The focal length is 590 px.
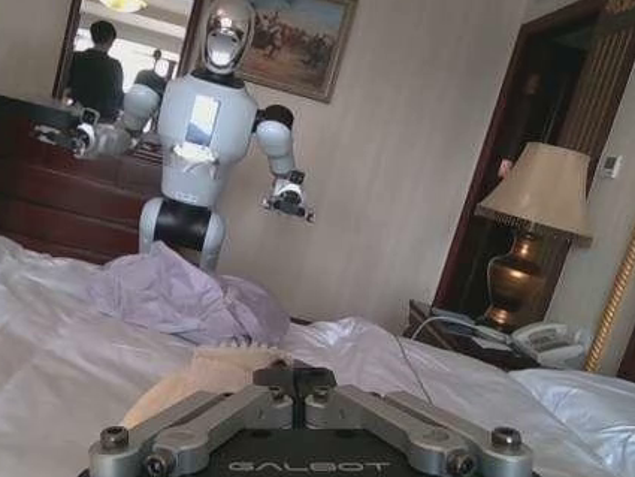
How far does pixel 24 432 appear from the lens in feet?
2.287

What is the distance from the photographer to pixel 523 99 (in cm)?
347.7

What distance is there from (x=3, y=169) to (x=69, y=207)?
373 millimetres

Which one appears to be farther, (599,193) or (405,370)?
(599,193)

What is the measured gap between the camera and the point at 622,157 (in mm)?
2321

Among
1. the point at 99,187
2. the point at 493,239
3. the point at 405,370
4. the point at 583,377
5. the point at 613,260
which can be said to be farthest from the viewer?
the point at 493,239

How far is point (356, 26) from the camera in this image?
3.425m

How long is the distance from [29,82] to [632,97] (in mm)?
3012

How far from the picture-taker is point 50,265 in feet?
4.743

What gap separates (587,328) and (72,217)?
2.408 metres

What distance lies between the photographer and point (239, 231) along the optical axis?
3534 millimetres

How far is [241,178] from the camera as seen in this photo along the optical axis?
3.490 meters

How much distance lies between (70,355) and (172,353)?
0.206 metres

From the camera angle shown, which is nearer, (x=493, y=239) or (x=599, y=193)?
(x=599, y=193)

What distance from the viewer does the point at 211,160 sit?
172.0cm

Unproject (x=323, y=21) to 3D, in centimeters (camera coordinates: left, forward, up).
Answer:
(-2.8, 338.2, 124.7)

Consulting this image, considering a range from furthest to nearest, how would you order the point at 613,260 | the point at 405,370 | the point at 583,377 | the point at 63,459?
1. the point at 613,260
2. the point at 583,377
3. the point at 405,370
4. the point at 63,459

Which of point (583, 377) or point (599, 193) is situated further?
point (599, 193)

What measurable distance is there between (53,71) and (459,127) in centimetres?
240.4

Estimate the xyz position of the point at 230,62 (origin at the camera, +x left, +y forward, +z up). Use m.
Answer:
(0.255, 1.690, 0.514)

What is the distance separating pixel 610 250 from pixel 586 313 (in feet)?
0.813

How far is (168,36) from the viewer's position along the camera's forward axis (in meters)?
3.255

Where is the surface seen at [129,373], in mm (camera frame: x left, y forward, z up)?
(326, 982, -233)
